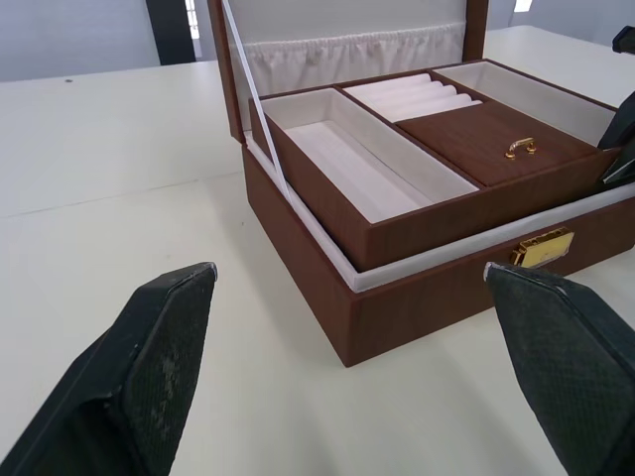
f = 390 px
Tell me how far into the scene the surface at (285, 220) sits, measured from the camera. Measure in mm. I'd estimate 227 mm.
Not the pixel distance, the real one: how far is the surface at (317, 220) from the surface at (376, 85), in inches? Around 5.5 in, point to point.
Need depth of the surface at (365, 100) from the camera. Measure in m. Around 0.273 m.
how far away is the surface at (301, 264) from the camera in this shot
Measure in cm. Roughly 22.1 cm.
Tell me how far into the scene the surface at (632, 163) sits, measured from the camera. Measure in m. Close to 0.203 m.
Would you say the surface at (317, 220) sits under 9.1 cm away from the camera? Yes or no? no
